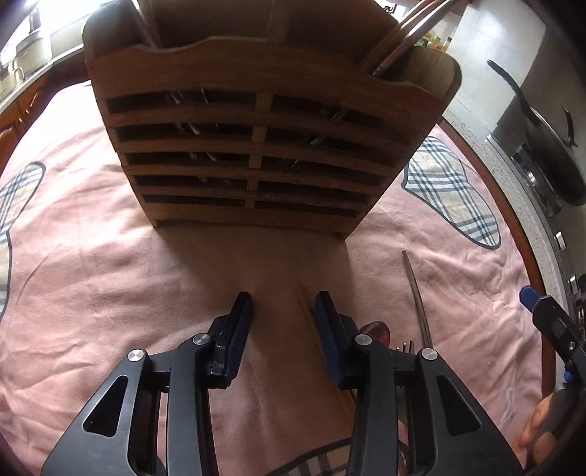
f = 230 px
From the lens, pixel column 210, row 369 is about 0.07m away.
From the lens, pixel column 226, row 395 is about 0.10m away.
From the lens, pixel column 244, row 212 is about 0.13m away.
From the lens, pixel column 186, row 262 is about 0.13m away.
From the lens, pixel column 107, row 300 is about 0.10m away.
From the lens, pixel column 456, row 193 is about 0.23m away.
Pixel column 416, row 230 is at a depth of 0.18m.
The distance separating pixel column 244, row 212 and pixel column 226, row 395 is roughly 0.11m.
